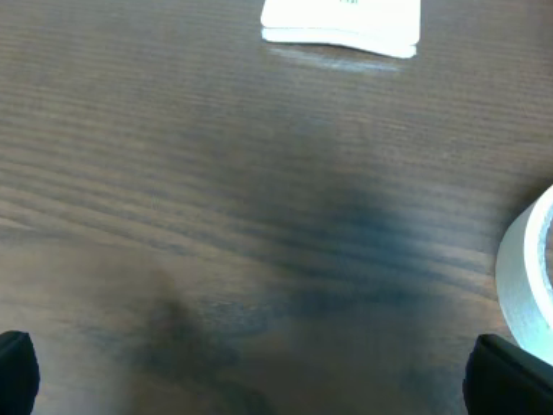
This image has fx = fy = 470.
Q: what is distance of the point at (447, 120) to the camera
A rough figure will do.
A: approximately 22cm
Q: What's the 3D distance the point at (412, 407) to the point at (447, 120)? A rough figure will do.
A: approximately 13cm
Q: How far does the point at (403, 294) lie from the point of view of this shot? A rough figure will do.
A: approximately 18cm
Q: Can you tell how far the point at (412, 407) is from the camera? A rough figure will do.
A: approximately 17cm
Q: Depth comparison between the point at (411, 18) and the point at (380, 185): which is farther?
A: the point at (411, 18)
